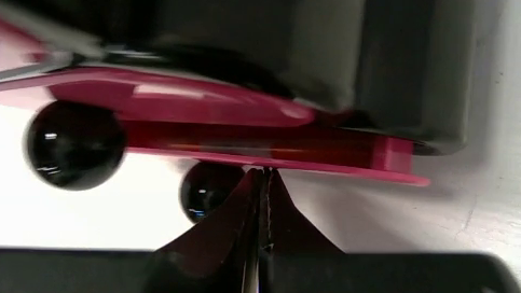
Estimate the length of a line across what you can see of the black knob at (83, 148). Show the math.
Actual size ≈ 2.8 cm
Edge pixels: (27, 138), (121, 155)
Apparent size = √((121 − 27)² + (155 − 138)²) = 96 px
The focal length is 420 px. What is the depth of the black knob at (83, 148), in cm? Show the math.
Distance = focal length × actual size ÷ apparent size = 420 × 2.8 ÷ 96 = 12.2 cm
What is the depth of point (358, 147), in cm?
11.7
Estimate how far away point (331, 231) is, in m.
0.176
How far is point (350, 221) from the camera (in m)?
0.171
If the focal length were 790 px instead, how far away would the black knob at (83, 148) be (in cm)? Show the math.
Distance = focal length × actual size ÷ apparent size = 790 × 2.8 ÷ 96 = 23.0 cm
